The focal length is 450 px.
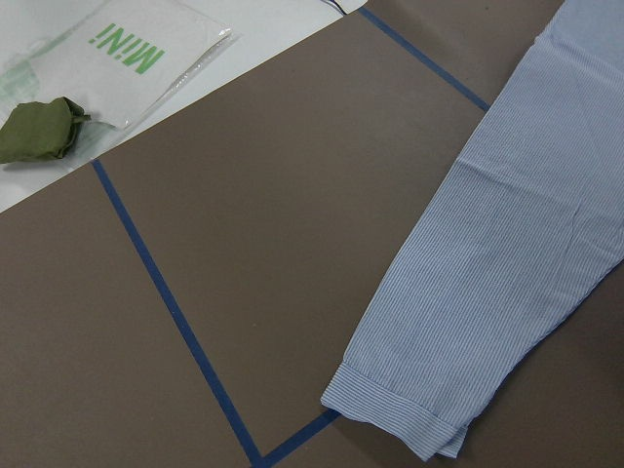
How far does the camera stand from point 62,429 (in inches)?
15.89

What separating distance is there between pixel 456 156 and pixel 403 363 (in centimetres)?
23.2

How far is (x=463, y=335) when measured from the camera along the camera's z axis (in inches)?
15.63

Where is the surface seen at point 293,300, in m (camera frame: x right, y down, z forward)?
(-0.018, 0.061, 0.435)

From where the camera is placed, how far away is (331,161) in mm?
505

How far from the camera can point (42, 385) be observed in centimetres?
42.5

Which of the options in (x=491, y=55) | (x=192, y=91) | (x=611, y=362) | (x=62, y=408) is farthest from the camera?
(x=192, y=91)

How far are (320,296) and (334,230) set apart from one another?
7.2cm

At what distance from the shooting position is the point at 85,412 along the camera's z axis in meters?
0.408

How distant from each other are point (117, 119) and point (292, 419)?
55.3cm

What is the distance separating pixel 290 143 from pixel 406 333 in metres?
0.252

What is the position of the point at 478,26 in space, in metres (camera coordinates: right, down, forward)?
(0.210, -0.266, 0.573)

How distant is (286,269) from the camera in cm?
45.1

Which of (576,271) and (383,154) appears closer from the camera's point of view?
(576,271)

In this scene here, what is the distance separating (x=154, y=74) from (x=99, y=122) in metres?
0.121

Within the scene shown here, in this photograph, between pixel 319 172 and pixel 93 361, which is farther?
pixel 319 172

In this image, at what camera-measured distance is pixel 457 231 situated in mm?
447

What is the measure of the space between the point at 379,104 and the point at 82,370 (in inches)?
16.63

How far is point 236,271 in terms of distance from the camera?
17.96 inches

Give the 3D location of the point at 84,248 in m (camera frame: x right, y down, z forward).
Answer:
(-0.247, 0.012, 0.491)

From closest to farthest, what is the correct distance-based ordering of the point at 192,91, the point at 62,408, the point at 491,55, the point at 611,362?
the point at 611,362
the point at 62,408
the point at 491,55
the point at 192,91

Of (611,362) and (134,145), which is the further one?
(134,145)

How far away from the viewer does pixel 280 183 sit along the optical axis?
49.9 cm
